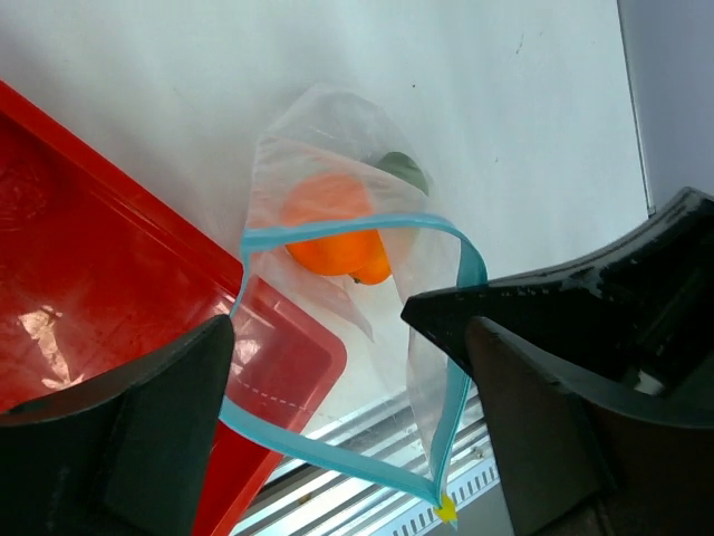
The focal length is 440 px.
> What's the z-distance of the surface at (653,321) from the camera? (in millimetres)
135 millimetres.
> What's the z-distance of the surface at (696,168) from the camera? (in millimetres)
590 millimetres.
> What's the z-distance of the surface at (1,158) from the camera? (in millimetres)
244 millimetres.
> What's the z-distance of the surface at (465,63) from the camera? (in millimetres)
445 millimetres.
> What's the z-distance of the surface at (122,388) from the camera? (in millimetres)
84 millimetres.
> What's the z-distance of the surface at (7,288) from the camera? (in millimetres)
299 millimetres.
